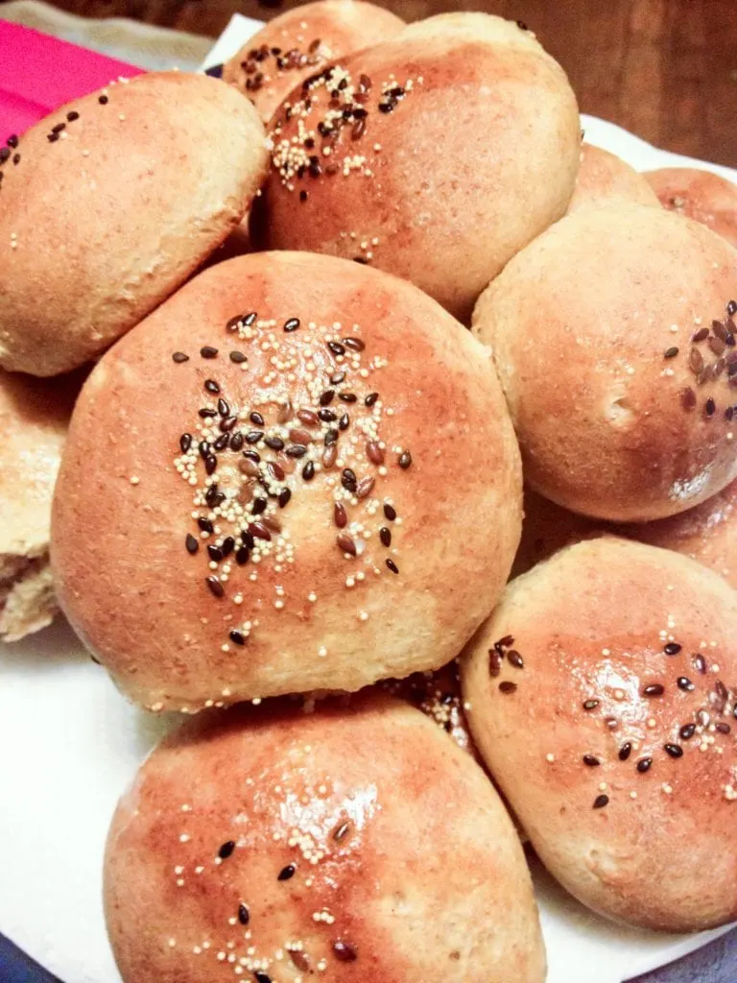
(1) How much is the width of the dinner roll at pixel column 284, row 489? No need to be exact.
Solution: Approximately 0.09 metres
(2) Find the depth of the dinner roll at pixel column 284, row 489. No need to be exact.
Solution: Approximately 0.24 metres
